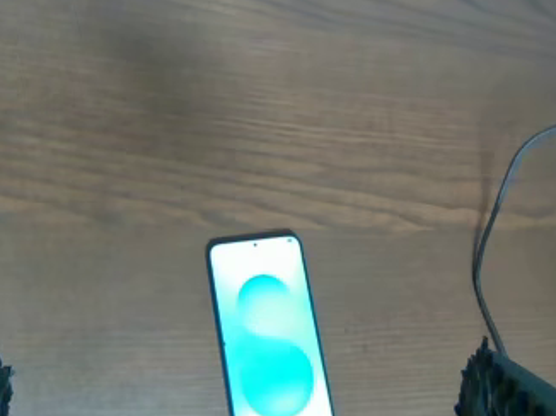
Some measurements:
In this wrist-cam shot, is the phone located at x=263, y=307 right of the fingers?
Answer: yes
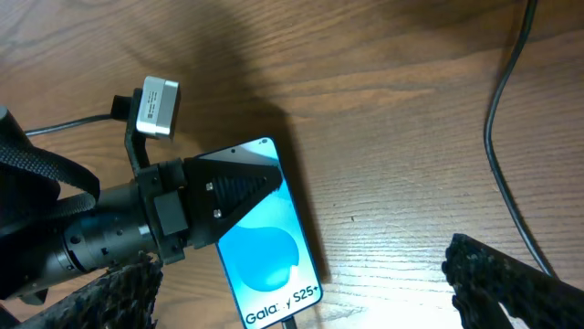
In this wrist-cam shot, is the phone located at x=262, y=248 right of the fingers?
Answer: no
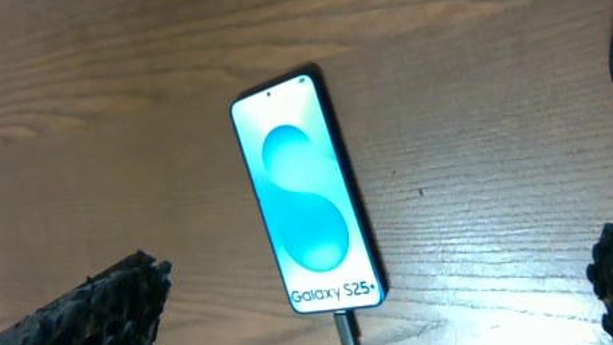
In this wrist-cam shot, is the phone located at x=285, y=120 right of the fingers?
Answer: no
